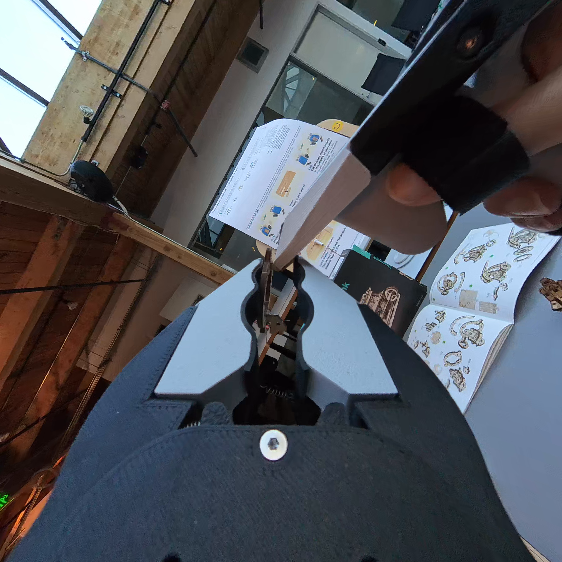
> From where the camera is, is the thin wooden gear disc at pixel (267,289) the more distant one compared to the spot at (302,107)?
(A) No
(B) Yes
A
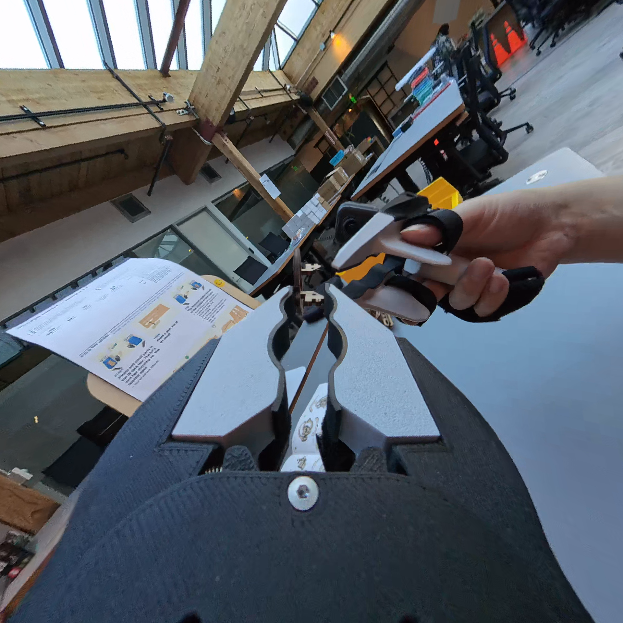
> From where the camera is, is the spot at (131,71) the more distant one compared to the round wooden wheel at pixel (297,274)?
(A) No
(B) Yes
B
